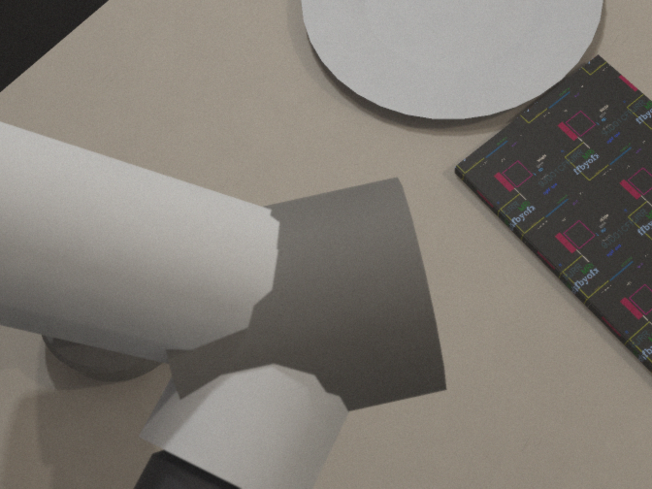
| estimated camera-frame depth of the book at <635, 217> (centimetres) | 66 |
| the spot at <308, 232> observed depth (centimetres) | 30 |
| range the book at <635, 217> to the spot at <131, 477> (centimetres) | 43 |
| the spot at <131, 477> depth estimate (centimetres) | 64 |
